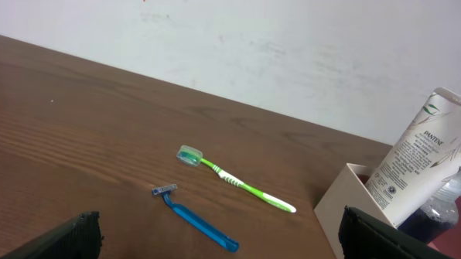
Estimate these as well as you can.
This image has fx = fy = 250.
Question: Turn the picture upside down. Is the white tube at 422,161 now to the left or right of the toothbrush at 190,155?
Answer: left

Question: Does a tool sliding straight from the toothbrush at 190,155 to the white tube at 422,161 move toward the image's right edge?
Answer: yes

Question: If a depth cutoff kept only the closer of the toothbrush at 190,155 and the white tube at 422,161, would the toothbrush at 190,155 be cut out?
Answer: yes

